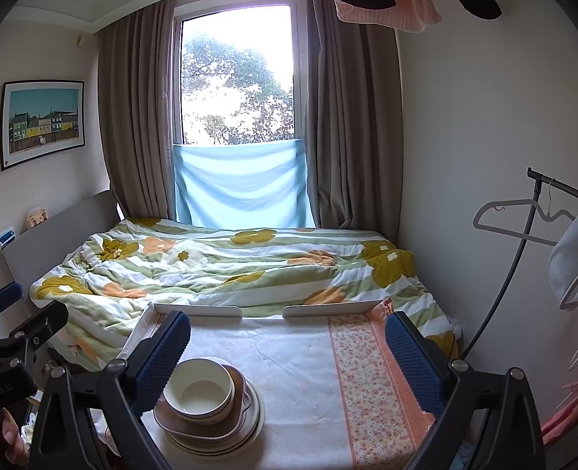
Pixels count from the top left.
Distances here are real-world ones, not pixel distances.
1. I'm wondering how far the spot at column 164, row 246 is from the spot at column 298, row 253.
That's roughly 0.80 m.
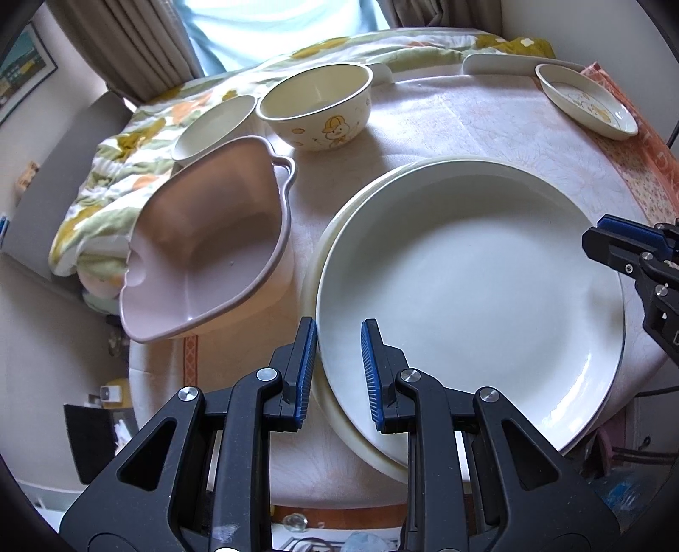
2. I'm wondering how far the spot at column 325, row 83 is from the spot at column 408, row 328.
That's roughly 0.25 m.
